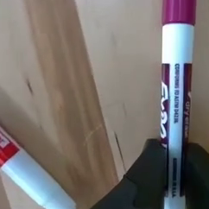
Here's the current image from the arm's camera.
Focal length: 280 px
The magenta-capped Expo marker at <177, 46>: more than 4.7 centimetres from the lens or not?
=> Yes
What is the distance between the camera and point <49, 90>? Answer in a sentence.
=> It's roughly 10.9 centimetres from the lens.
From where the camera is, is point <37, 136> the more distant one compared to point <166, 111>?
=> Yes
